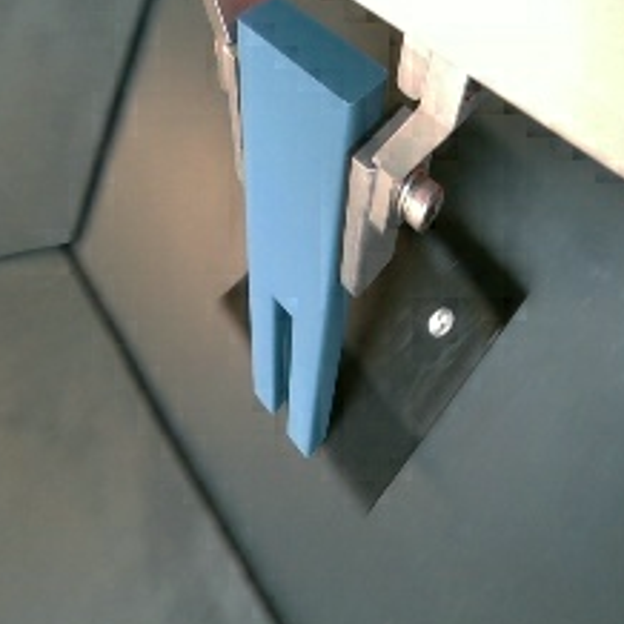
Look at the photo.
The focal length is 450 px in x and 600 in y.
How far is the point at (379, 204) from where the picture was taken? approx. 11.1 centimeters
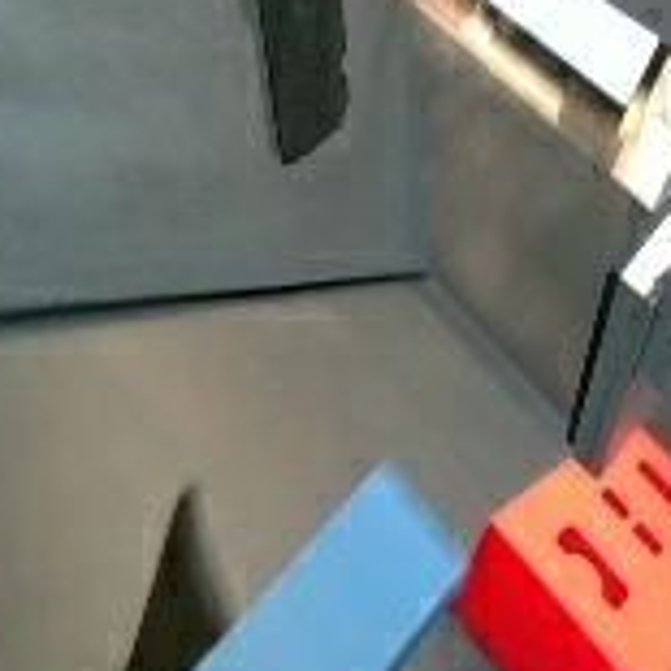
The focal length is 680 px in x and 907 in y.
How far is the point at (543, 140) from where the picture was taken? approx. 59.5 centimeters
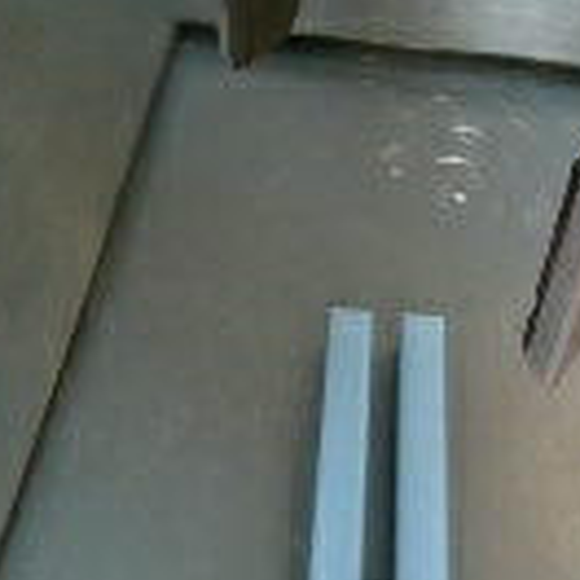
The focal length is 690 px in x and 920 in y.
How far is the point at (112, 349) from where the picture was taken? approx. 25.2 centimeters
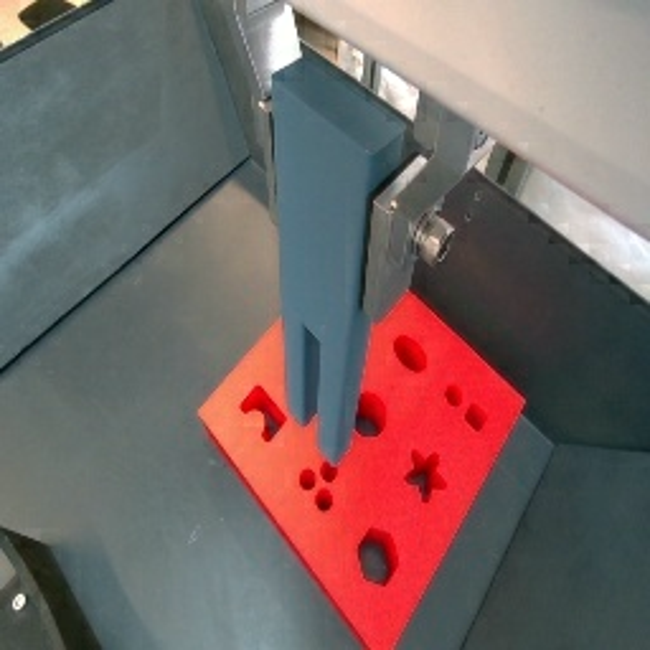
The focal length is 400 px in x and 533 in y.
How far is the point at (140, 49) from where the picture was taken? approx. 50.9 centimeters
